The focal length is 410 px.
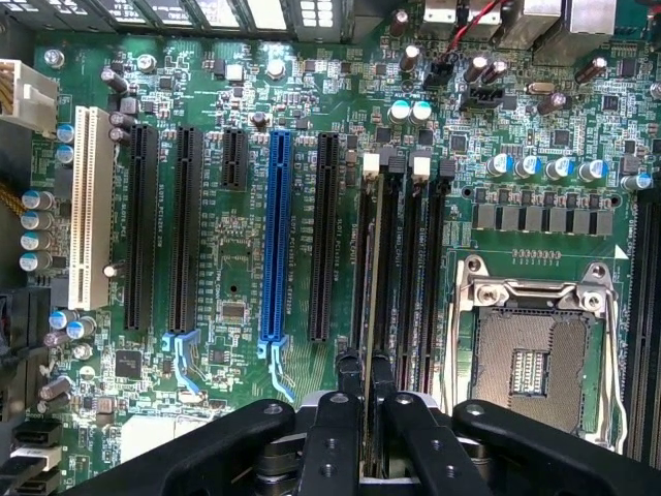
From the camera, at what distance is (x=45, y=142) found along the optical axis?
18.3 centimetres

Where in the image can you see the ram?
(374, 268)

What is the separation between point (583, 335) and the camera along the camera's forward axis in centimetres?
18.1

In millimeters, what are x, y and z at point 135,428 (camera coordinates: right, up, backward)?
(-86, -78, -179)

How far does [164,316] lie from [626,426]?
0.699 ft

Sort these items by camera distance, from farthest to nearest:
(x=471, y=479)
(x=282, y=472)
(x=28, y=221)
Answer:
(x=28, y=221)
(x=282, y=472)
(x=471, y=479)

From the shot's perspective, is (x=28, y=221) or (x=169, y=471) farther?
(x=28, y=221)

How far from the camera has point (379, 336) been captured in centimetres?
18.1

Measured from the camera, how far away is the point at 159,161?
0.599ft

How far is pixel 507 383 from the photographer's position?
0.182 metres

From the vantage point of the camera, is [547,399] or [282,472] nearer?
[282,472]

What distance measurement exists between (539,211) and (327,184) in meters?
0.093

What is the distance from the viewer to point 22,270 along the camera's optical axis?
183mm

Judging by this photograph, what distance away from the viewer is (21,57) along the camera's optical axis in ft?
0.590

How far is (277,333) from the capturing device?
0.580 ft

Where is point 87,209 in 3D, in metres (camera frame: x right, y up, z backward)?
(-0.102, 0.018, -0.170)

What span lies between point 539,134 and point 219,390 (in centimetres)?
18.5

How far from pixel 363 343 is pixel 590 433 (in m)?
0.111
